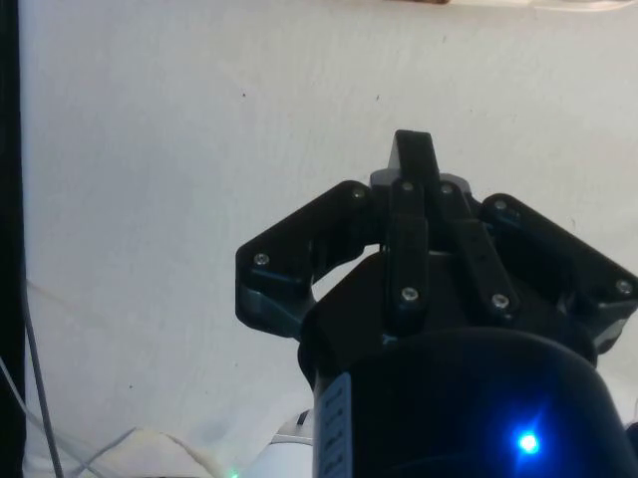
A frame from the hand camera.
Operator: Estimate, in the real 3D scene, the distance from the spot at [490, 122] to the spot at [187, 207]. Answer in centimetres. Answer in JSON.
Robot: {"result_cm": 29.5}
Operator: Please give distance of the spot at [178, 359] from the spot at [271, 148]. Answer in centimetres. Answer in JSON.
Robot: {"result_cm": 30.3}
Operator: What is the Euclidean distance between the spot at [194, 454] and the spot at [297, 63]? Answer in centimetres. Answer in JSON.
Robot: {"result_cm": 56.0}
